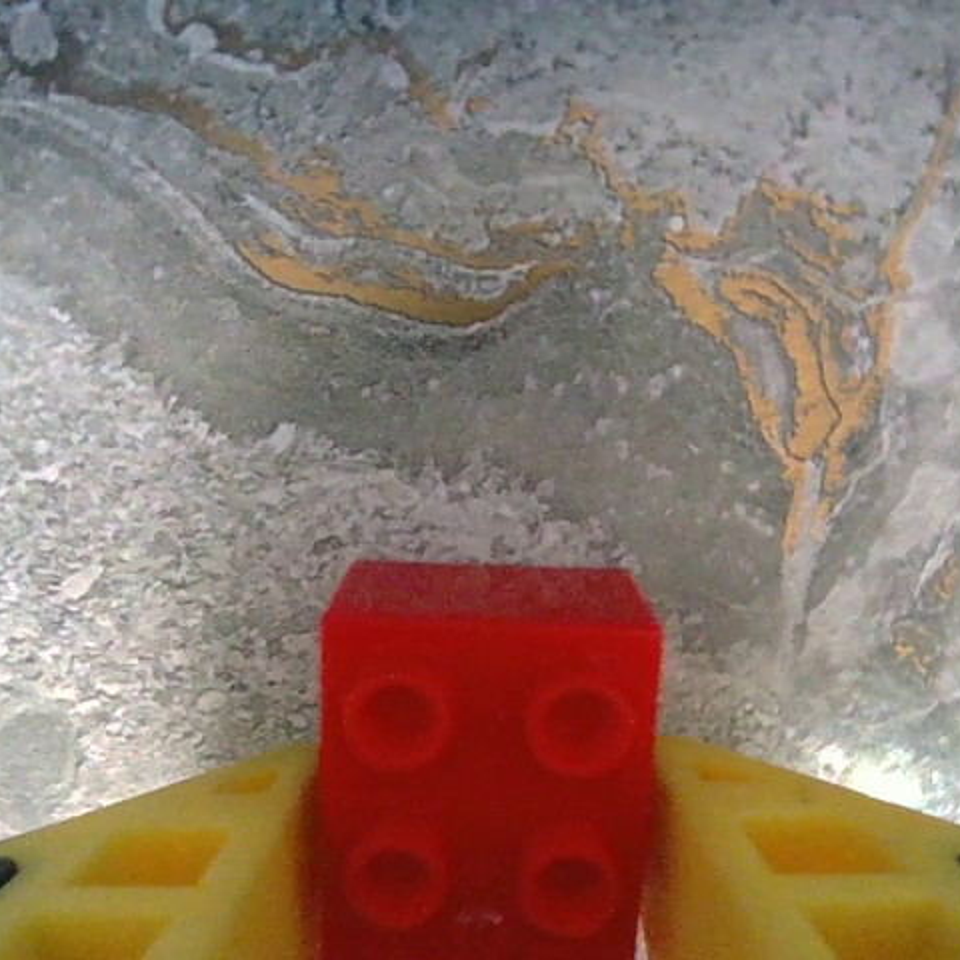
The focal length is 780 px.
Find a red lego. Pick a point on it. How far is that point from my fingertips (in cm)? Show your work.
Where the fingertips would meet: pixel (485, 776), depth ≈ 9.3 cm
Red lego: pixel (489, 779), depth ≈ 7.3 cm
Ahead = object depth − fingertip depth = 7.3 − 9.3 = -2.0 cm
Right of the fingertips ≈ 0.0 cm
Down from the fingertips ≈ -0.7 cm
Distance = √(ahead² + right² + down²) = √((-2.0)² + 0.0² + (-0.7)²) = 2.1 cm
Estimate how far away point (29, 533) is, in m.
0.089
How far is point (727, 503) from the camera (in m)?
0.088
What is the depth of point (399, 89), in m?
0.080
